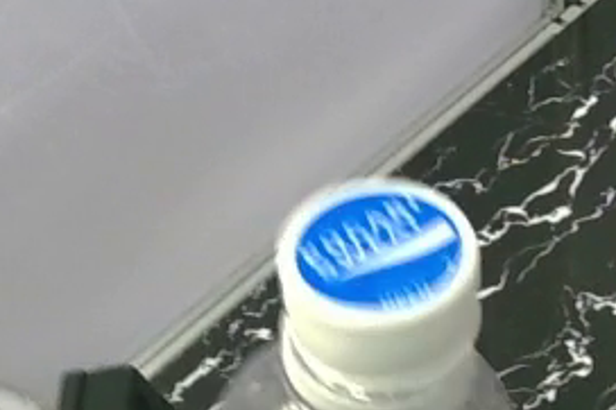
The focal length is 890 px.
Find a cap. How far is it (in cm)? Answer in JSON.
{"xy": [374, 252], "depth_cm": 12.6}
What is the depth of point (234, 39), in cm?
64.9
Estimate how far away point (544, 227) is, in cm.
70.2
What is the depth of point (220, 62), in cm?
65.2
